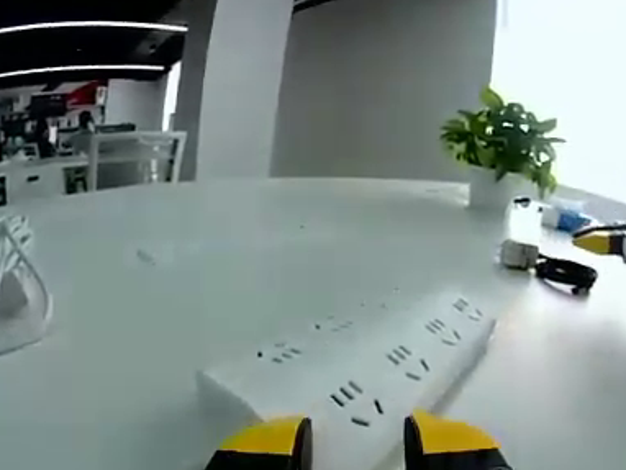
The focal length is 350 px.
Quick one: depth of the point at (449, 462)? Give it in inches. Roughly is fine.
Depth: 3 in.
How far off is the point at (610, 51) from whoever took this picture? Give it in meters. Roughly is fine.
Around 1.04 m.
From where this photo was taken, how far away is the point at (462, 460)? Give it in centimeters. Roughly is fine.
7 cm.
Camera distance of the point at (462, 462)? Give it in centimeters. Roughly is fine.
It's about 7 cm away.
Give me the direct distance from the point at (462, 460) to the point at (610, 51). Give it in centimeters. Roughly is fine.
approx 199 cm
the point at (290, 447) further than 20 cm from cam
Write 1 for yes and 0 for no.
0
